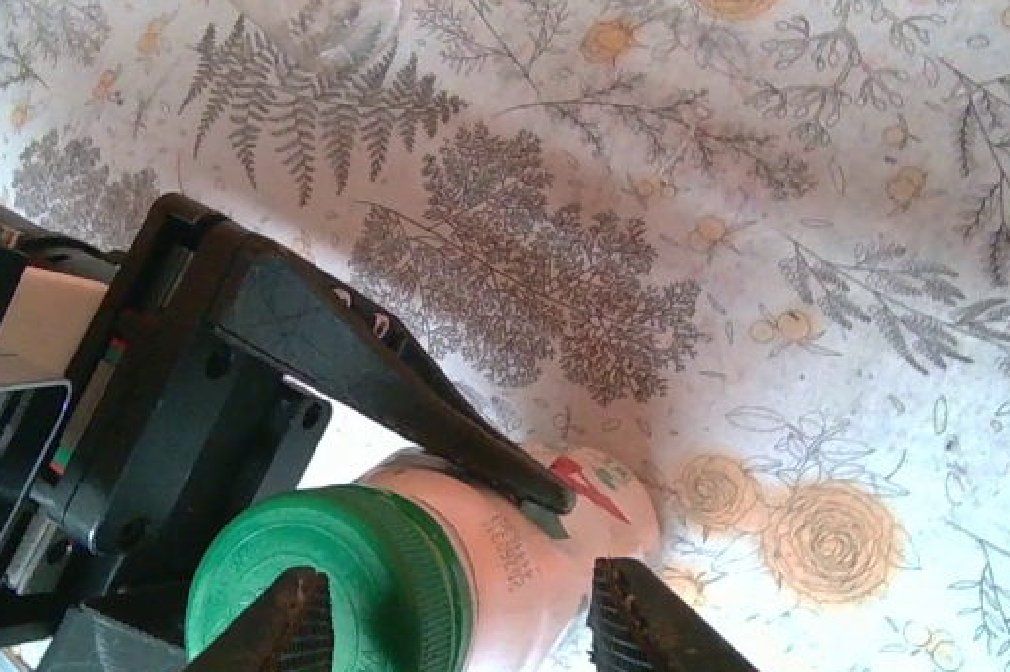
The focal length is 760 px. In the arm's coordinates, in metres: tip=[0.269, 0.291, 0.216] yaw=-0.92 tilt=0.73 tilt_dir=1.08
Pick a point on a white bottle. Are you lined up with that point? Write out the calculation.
White bottle: at (458, 602)
Spot straight below the gripper: (548, 564)
Error right in the picture ≈ -0.007 m
Error up in the picture ≈ -0.004 m
Picture right, in the arm's axes = (cos(yaw), sin(yaw)) = (cos(-0.92), sin(-0.92)) = (0.606, -0.796)
Picture up, in the arm's axes = (-sin(yaw), cos(yaw)) = (0.796, 0.606)
Move = error right × picture right + error up × picture up = -0.007 × (0.606, -0.796) + (-0.004) × (0.796, 0.606) = (-0.007, 0.003) m
Target = tip + move = (0.269, 0.291) + (-0.007, 0.003) = (0.262, 0.294) m
Length of the move = √((-0.007)² + 0.003²) = 0.008 m
Lined up (within 0.02 m)? 0.008 < 0.02, so yes
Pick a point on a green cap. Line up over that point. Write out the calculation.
Green cap: at (401, 606)
Spot straight below the gripper: (548, 564)
Error right in the picture ≈ -0.011 m
Error up in the picture ≈ -0.003 m
Picture right, in the arm's axes = (cos(yaw), sin(yaw)) = (cos(-0.92), sin(-0.92)) = (0.606, -0.796)
Picture up, in the arm's axes = (-sin(yaw), cos(yaw)) = (0.796, 0.606)
Move = error right × picture right + error up × picture up = -0.011 × (0.606, -0.796) + (-0.003) × (0.796, 0.606) = (-0.009, 0.007) m
Target = tip + move = (0.269, 0.291) + (-0.009, 0.007) = (0.260, 0.298) m
Length of the move = √((-0.009)² + 0.007²) = 0.011 m
Lined up to begin with (within 0.02 m)? 0.011 < 0.02, so yes
